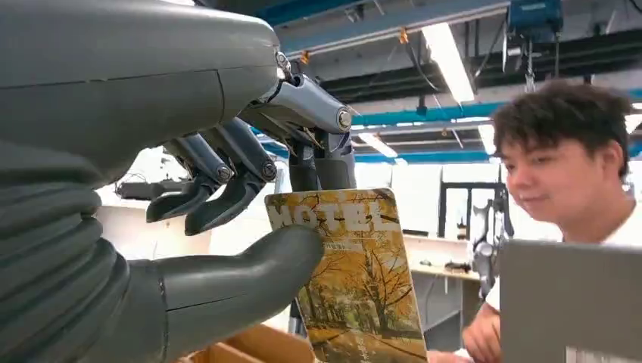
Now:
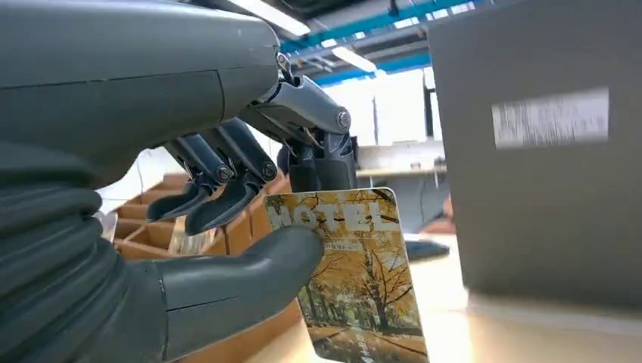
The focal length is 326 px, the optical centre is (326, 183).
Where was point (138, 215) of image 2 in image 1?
hidden
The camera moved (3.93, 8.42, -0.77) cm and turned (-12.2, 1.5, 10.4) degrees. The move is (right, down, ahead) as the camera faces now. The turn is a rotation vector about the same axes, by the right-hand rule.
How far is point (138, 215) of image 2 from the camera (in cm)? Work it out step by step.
Match in image 1: hidden, so can't triangulate
Estimated depth ≈ 33.2 cm
